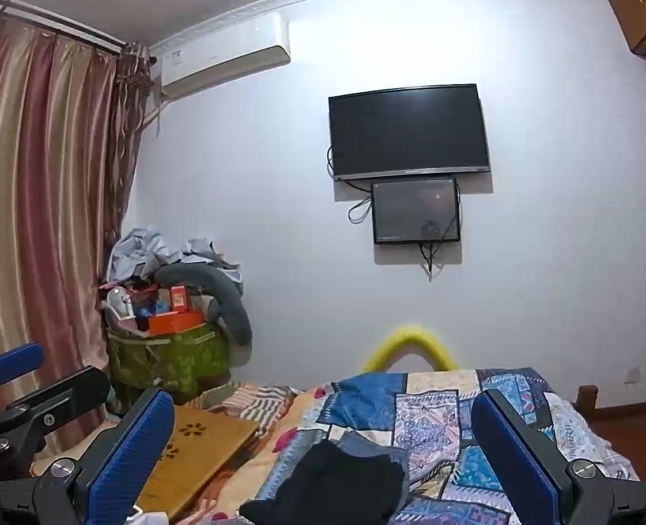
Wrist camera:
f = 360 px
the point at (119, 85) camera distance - 1.80 m.
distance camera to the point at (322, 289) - 1.78 m.
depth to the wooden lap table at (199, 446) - 0.78 m.
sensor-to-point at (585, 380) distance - 1.40 m.
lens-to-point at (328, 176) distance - 1.74 m.
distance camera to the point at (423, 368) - 1.64 m.
